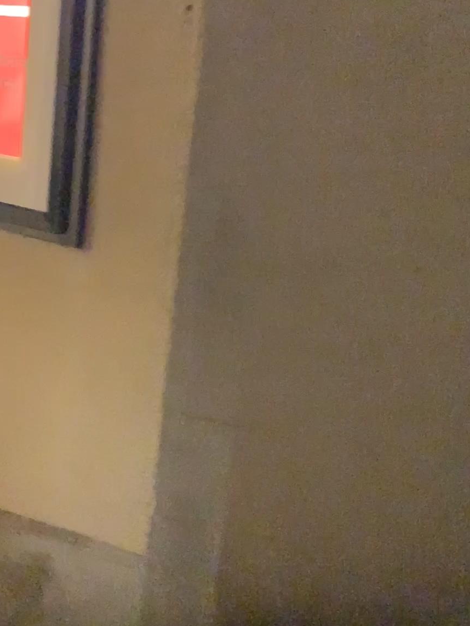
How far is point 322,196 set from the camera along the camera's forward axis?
139 centimetres

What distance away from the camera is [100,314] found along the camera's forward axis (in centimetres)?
150

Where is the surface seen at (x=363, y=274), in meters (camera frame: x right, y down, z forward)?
(0.21, -0.07, 1.48)

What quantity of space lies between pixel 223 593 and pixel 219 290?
535 millimetres

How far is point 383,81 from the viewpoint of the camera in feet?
4.59

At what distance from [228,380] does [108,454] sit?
0.94 ft

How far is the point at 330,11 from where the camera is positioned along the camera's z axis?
4.30 feet

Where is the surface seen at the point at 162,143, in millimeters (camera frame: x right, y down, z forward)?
(-116, -272, 1376)

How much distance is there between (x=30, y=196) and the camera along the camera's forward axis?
1521 millimetres

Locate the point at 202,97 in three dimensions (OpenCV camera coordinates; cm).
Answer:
(-5, -33, 132)

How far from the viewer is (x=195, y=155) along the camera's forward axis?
1.34 m

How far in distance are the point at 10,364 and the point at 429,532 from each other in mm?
879

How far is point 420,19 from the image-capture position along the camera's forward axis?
1403 millimetres

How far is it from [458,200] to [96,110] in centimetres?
65

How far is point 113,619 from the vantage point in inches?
62.8

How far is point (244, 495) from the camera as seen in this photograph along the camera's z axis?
1.47m
